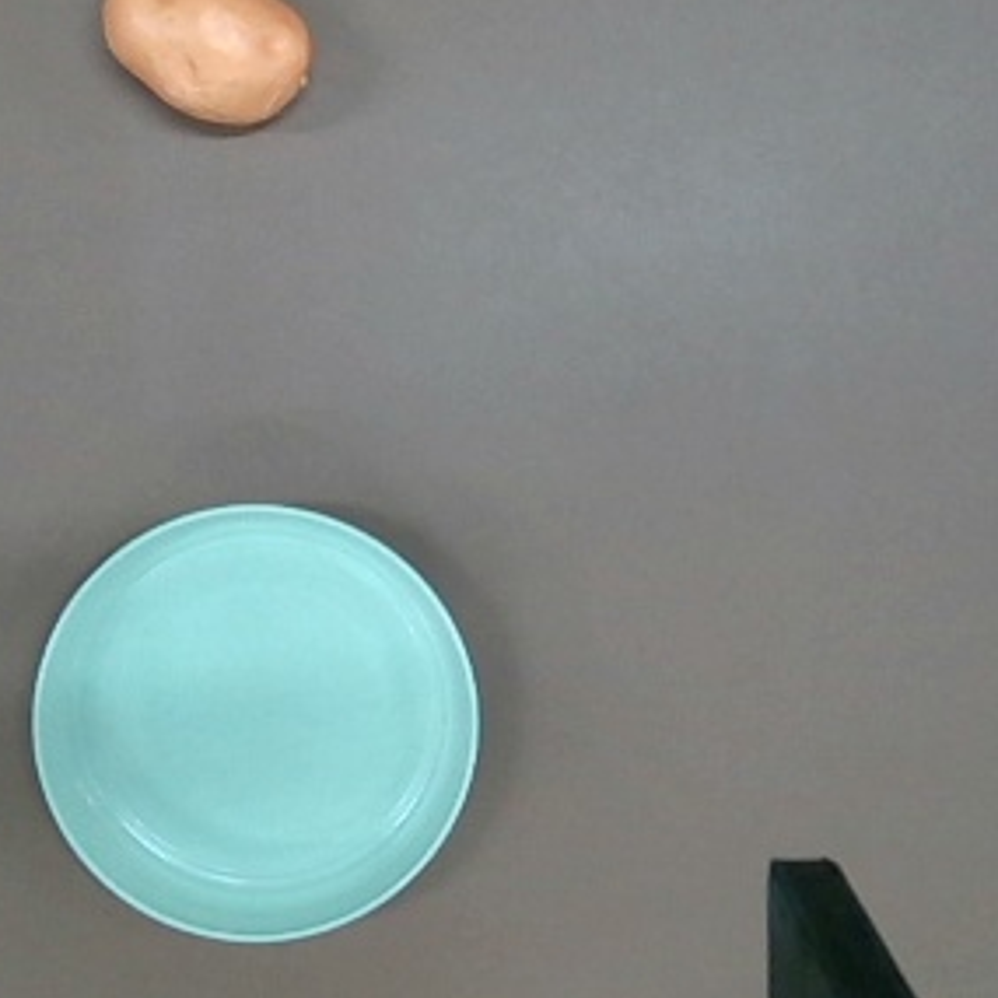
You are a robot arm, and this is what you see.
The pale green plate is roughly 19.9 cm across.
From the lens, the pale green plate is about 62.6 cm away.
